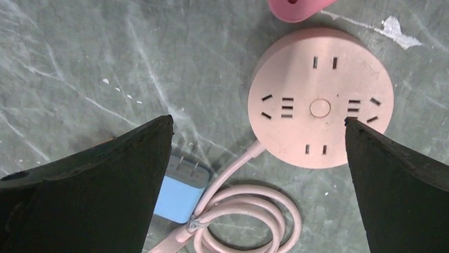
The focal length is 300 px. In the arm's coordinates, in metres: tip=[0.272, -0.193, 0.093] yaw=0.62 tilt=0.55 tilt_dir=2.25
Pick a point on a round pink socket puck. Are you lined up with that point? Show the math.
Round pink socket puck: pixel (321, 108)
Where the gripper would land: (264, 87)
Offset right in the picture: about 0.039 m
Offset up in the picture: about -0.014 m
Picture right, in the arm's axes = (cos(yaw), sin(yaw)) = (cos(0.62), sin(0.62)) = (0.814, 0.581)
Picture up, in the arm's axes = (-sin(yaw), cos(yaw)) = (-0.581, 0.814)
Move = offset right * picture right + offset up * picture up = 0.039 * (0.814, 0.581) + (-0.014) * (-0.581, 0.814) = (0.040, 0.011) m
Goal = tip + move = (0.272, -0.193) + (0.040, 0.011) = (0.312, -0.182) m
Distance to move = sqrt(0.040^2 + 0.011^2) = 0.041 m
Lined up (within 0.02 m)? 0.041 >= 0.02, so no
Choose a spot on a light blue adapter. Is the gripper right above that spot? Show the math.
Light blue adapter: pixel (181, 194)
Where the gripper would land: (264, 87)
Offset right in the picture: about -0.067 m
Offset up in the picture: about -0.096 m
Picture right, in the arm's axes = (cos(yaw), sin(yaw)) = (cos(0.62), sin(0.62)) = (0.814, 0.581)
Picture up, in the arm's axes = (-sin(yaw), cos(yaw)) = (-0.581, 0.814)
Move = offset right * picture right + offset up * picture up = -0.067 * (0.814, 0.581) + (-0.096) * (-0.581, 0.814) = (0.001, -0.117) m
Goal = tip + move = (0.272, -0.193) + (0.001, -0.117) = (0.273, -0.310) m
Distance to move = sqrt(0.001^2 + (-0.117)^2) = 0.117 m
Lined up (within 0.02 m)? 0.117 >= 0.02, so no
